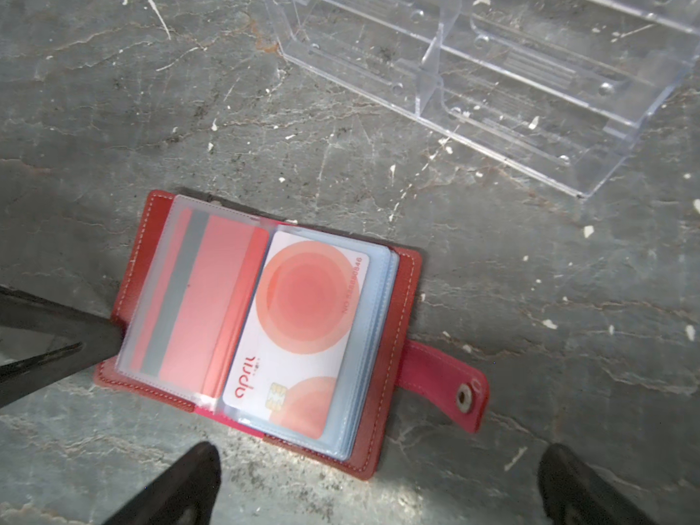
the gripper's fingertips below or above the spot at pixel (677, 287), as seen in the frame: Below.
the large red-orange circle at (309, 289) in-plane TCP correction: Left 35 millimeters, up 5 millimeters.
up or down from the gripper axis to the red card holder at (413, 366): Down.
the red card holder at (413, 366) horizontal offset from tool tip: Right 16 millimeters.
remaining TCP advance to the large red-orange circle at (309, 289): 83 millimeters.
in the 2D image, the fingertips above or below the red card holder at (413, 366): Below.
